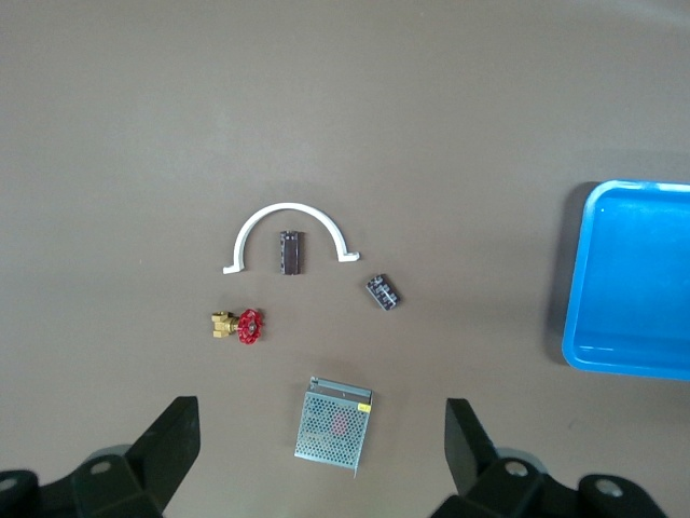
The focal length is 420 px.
Measured in 3D, the distance from pixel (355, 468) to pixel (319, 467) is 6.3 centimetres.
The z-distance from the camera to pixel (319, 467) is 67.6 centimetres.
The estimated distance from pixel (95, 438) to pixel (378, 370) is 49.9 centimetres.
The actual distance between pixel (193, 469) and pixel (44, 179) is close to 52.3 centimetres.
The camera sees pixel (44, 179) at a depth of 63.8 centimetres.
